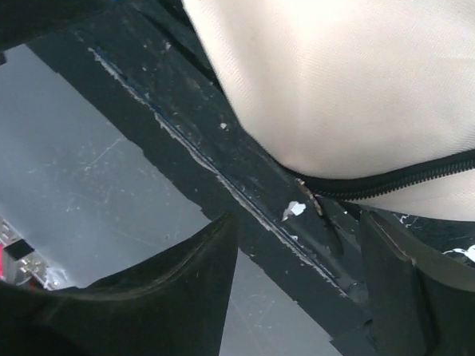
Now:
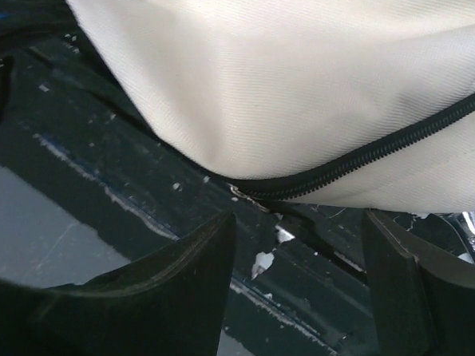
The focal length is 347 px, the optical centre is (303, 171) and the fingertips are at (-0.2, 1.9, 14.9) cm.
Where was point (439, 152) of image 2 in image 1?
out of view
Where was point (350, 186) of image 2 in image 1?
[407, 195]
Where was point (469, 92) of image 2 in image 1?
out of view
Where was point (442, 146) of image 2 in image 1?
out of view
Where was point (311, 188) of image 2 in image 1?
[373, 194]
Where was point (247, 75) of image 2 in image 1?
[329, 74]
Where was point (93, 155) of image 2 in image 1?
[144, 79]
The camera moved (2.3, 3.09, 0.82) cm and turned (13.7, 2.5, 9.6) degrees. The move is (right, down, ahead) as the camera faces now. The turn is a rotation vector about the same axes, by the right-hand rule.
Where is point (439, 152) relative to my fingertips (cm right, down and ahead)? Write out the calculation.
Match in image 1: out of view, so can't triangulate
Depth by eye ~ 13.7 cm
Right of the camera = (x - centre x) * depth / focal length = (439 - 303) * 13.7 / 347 = 5.4 cm
Down from the camera = (y - centre y) * depth / focal length = (152 - 171) * 13.7 / 347 = -0.8 cm
From the fingertips = (right, down, depth) - fingertips = (5.4, -0.8, 13.7) - (-0.2, 1.9, 14.9) = (5.6, -2.7, -1.2) cm
Between the fingers? no
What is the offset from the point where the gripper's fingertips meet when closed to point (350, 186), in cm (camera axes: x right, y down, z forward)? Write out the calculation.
Match in image 1: (407, 195)
Lens distortion: small
With the camera's turn undone = (407, 195) rotated by (-13.7, -2.5, -9.6) degrees = (404, 263)
Shift in y = 263 - 186 = 77 px
Pixels from centre = 263 - 171 = 92 px
Depth = (focal length * move down - pixels from centre * move ahead) / shift = (347 * 3.09 - 92 * 0.82) / 77 = (1072.23 - 75.44) / 77 = 996.79 / 77 = 12.9 cm
Right of the camera = (x - centre x) * depth / focal length = (350 - 303) * 12.9 / 347 = 1.7 cm
Down from the camera = (y - centre y) * depth / focal length = (186 - 171) * 12.9 / 347 = 0.6 cm
From the fingertips = (right, down, depth) - fingertips = (1.7, 0.6, 12.9) - (-0.2, 1.9, 14.9) = (1.9, -1.3, -2.0) cm
Between the fingers? no
